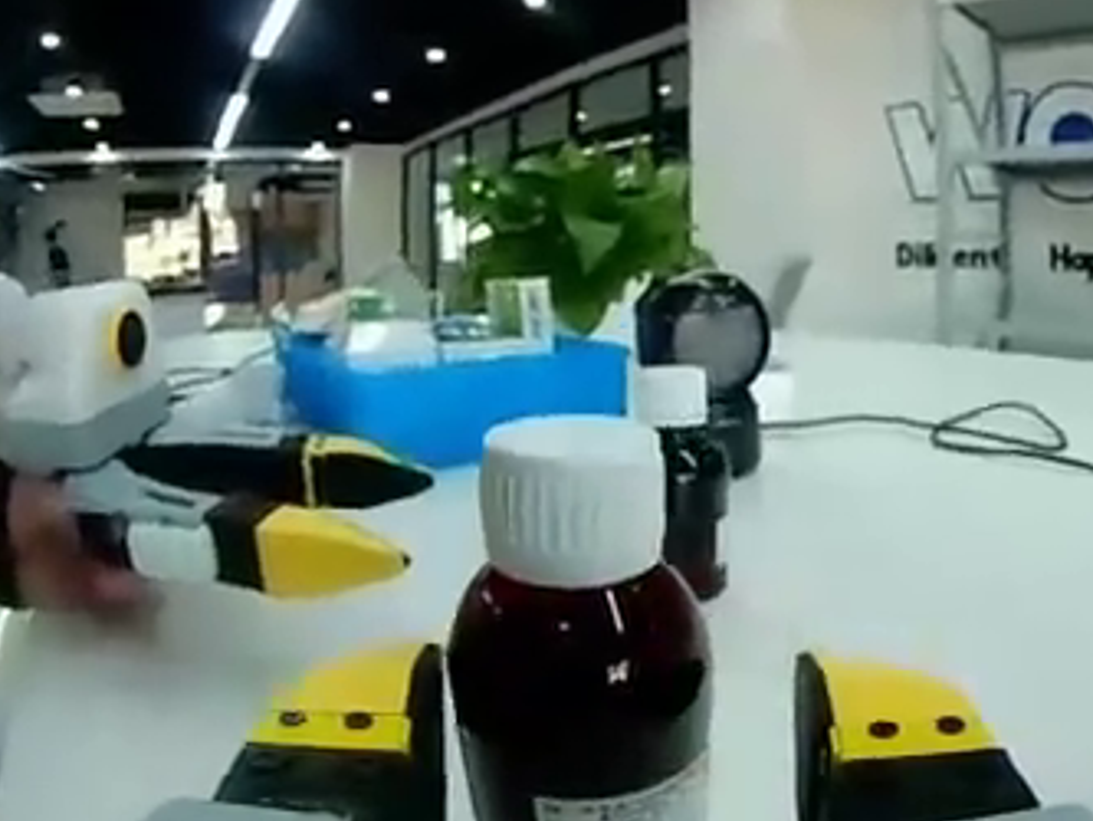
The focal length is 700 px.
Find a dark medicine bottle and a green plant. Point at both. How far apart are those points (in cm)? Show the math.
Dark medicine bottle: pixel (582, 638), depth ≈ 9.4 cm
Green plant: pixel (582, 218), depth ≈ 79.8 cm
Difference across the image ≈ 17.6 cm
Depth difference = 79.8 - 9.4 = 70.4 cm
Straight-line distance = sqrt(difference across the image^2 + depth difference^2) = sqrt(17.6^2 + 70.4^2) = 72.6 cm
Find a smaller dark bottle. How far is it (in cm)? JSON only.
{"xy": [667, 392], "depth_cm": 28.5}
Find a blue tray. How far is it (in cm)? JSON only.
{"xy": [428, 415], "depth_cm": 47.1}
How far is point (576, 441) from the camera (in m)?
0.10
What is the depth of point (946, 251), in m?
2.18
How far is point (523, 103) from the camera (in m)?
5.78
